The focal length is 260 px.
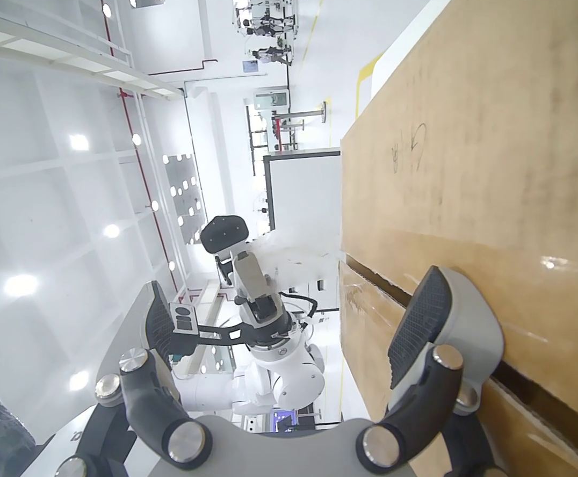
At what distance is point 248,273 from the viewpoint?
0.229 meters

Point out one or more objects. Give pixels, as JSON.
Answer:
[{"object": "clear tape", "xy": [296, 258]}]

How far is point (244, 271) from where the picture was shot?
228 mm

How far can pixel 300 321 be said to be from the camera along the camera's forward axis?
32.8 centimetres

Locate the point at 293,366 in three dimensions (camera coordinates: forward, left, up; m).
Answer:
(0.329, -0.005, -0.170)

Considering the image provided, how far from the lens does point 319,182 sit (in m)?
1.007

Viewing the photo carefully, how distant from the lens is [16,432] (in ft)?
1.414

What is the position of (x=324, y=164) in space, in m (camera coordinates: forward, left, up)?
(0.987, -0.131, 0.260)

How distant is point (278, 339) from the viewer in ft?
1.023

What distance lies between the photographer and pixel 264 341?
312mm

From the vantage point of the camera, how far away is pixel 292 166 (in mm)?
975
